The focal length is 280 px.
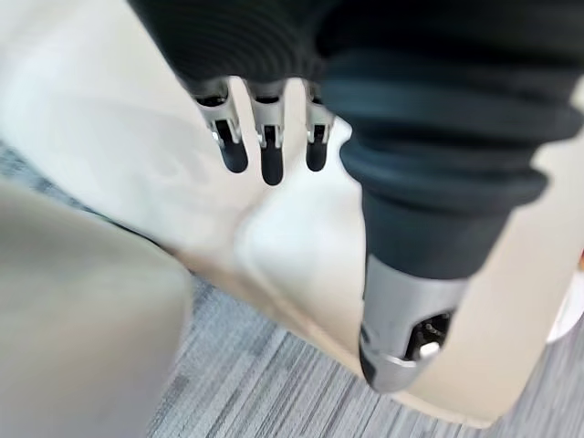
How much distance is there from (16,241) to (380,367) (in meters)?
0.150

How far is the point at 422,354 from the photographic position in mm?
79

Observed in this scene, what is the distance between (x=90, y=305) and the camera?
11.1 cm

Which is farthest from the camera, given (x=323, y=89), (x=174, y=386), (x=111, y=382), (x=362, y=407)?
(x=362, y=407)

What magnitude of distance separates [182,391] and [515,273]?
0.581 meters

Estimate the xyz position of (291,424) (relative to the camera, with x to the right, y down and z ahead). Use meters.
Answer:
(-0.018, 0.455, 0.632)

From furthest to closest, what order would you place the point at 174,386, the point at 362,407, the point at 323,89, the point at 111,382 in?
the point at 362,407 → the point at 174,386 → the point at 111,382 → the point at 323,89

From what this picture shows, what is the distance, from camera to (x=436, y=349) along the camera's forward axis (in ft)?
0.254

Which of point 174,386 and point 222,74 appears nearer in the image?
point 222,74

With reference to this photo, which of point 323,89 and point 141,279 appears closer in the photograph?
point 323,89

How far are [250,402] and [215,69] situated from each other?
26.47 inches

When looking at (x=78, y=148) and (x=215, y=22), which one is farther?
(x=78, y=148)

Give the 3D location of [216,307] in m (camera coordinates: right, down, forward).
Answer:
(-0.170, 0.168, 0.567)

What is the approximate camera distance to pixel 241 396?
0.585 meters

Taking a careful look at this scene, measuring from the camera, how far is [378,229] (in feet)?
0.223

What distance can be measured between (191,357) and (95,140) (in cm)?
50.1

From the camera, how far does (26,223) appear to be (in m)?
0.115

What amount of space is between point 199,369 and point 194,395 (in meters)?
0.051

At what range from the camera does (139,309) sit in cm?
11.8

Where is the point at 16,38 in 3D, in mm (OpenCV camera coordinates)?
(-155, -102, 147)

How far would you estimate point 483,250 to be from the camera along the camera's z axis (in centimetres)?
6.1

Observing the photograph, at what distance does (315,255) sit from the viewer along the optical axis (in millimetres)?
158

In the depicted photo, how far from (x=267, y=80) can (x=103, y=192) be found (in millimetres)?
131
